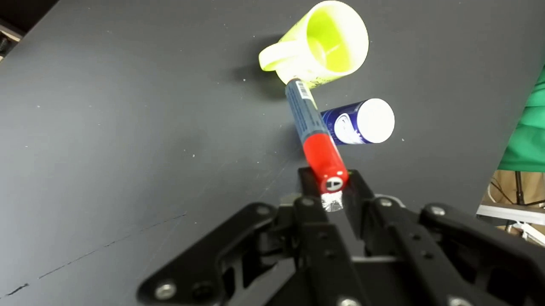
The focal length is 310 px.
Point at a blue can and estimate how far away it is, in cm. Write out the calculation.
Position in the image: (360, 122)
Opposite edges: (354, 103), (365, 143)
Apparent size = sqrt((365 - 354)^2 + (143 - 103)^2) = 41 px
Real size: about 5.0 cm
Depth = focal length * real size / apparent size = 310 * 5.0 / 41 = 37.8 cm
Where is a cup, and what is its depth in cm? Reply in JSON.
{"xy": [303, 50], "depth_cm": 34.1}
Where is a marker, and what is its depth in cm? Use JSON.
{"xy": [324, 160], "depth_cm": 16.4}
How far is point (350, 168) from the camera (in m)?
0.481
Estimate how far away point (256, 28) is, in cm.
42.4
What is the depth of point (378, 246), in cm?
12.0
